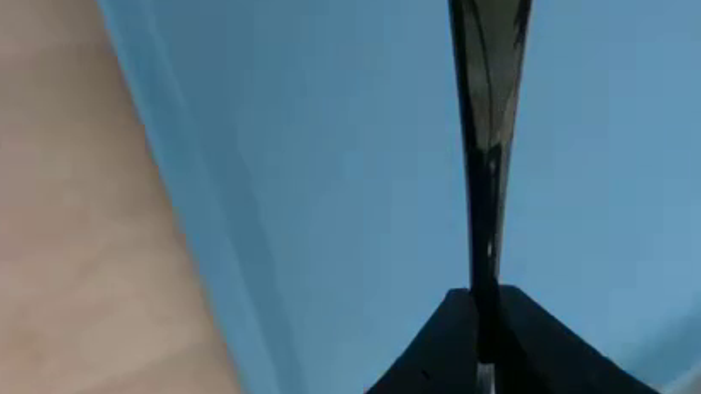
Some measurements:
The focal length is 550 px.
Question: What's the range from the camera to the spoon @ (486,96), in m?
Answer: Estimated at 0.08m.

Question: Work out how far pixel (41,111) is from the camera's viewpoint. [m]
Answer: Close to 0.13m.

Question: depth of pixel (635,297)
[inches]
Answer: Somewhere near 11in.

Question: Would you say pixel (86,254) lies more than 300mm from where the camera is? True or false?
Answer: False.

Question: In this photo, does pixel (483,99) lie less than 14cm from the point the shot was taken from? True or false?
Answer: True.

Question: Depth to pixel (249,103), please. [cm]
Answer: 15cm, roughly.

